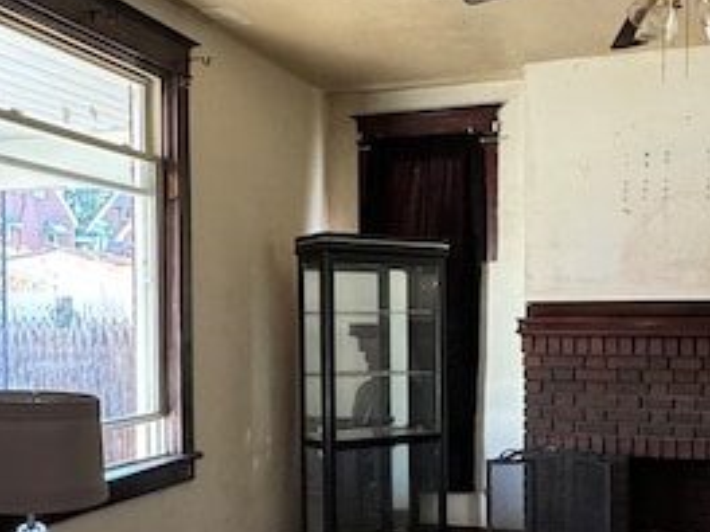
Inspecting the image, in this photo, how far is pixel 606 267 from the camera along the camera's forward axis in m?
4.40

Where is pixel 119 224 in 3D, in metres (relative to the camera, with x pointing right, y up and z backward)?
(-0.95, 0.15, -3.58)

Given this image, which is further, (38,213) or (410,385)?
(410,385)

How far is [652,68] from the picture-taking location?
4.39 meters

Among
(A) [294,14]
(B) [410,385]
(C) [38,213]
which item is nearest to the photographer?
(C) [38,213]

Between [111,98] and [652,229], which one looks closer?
[111,98]

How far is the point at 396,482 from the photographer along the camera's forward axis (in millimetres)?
4608

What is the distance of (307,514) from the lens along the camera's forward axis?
4.46 m

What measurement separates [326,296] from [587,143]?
1539mm

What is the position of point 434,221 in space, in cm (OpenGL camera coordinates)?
(46, 23, -499)

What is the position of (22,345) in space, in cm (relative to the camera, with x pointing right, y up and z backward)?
(-113, -28, -297)

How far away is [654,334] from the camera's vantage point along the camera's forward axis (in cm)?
423

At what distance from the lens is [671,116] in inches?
172

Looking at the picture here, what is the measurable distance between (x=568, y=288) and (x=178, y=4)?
230cm

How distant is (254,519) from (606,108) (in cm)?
274

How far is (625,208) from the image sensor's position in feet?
14.4

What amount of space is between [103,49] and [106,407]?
1.37 meters

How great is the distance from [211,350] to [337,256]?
2.70 feet

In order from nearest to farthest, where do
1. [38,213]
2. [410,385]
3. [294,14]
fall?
[38,213], [294,14], [410,385]

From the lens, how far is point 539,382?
445cm

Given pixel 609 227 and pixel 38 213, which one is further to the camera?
pixel 609 227

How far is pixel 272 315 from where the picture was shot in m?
4.63

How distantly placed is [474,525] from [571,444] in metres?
0.85
